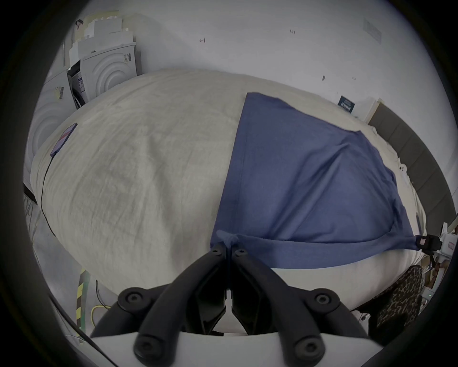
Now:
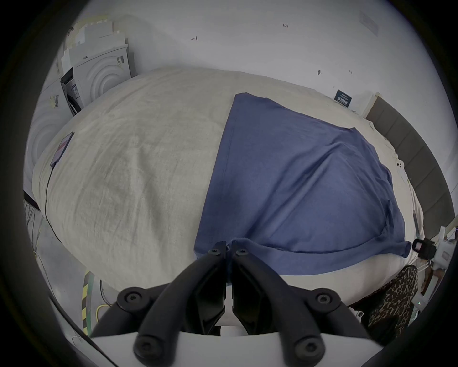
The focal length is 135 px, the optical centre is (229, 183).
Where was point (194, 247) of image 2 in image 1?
[211, 241]
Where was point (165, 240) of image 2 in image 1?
[177, 233]
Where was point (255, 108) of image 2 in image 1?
[266, 107]
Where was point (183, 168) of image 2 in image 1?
[198, 157]
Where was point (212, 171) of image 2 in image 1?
[230, 162]
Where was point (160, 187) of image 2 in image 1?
[173, 176]
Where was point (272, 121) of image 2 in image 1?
[284, 120]
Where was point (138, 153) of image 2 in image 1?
[148, 141]
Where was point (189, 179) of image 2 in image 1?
[205, 168]
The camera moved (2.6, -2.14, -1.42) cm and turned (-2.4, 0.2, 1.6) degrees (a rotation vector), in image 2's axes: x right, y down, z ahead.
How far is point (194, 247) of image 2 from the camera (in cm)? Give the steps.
Match in image 1: (211, 241)
Lens distortion: too large to triangulate
Depth by eye ≈ 14.8 cm
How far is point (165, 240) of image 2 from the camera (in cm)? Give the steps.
Match in image 1: (177, 233)
Lens distortion: too large to triangulate
Depth by eye ≈ 14.8 cm
